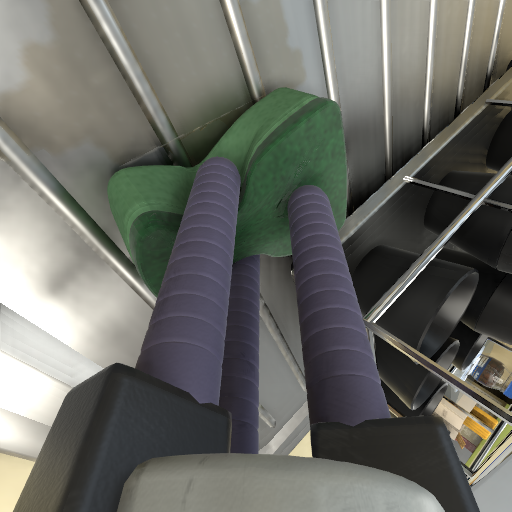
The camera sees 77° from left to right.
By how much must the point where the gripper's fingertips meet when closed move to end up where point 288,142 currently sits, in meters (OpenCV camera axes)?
(0.012, -0.018, -0.023)

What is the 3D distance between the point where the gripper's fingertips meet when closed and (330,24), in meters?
0.09

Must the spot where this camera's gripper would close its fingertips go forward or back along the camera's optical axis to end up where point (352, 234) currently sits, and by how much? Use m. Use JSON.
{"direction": "forward", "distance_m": 0.055}

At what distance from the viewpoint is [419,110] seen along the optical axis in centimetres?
22.5

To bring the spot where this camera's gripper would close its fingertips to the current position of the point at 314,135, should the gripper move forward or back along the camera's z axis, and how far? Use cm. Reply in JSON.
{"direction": "back", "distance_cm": 1.8}

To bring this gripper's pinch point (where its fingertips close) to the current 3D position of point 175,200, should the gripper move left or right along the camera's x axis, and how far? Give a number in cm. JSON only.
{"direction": "left", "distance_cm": 2.8}

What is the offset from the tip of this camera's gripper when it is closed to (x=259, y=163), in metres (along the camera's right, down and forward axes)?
(0.001, -0.010, -0.024)

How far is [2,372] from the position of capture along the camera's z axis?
4.58 inches

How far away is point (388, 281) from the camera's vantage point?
196 millimetres

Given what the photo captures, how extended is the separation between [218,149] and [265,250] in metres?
0.05

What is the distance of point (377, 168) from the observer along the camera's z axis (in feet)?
0.73

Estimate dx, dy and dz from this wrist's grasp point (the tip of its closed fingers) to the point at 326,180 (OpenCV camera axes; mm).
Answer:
(30, -10, -1)

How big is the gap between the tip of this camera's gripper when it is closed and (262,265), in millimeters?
59

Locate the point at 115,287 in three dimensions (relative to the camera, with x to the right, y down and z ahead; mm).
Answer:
(-60, 13, 137)

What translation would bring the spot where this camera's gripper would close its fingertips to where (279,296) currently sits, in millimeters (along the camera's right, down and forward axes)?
(16, 50, 77)

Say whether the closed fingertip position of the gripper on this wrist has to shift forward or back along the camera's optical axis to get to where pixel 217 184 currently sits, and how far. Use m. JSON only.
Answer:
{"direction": "back", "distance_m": 0.036}

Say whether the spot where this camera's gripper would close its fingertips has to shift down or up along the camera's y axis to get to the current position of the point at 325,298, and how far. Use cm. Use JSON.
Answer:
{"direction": "down", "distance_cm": 3.4}

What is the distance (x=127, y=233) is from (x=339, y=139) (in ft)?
0.29

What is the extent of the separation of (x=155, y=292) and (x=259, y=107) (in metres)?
0.08

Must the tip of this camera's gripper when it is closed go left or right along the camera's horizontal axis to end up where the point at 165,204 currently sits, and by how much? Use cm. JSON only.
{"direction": "left", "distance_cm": 3.0}
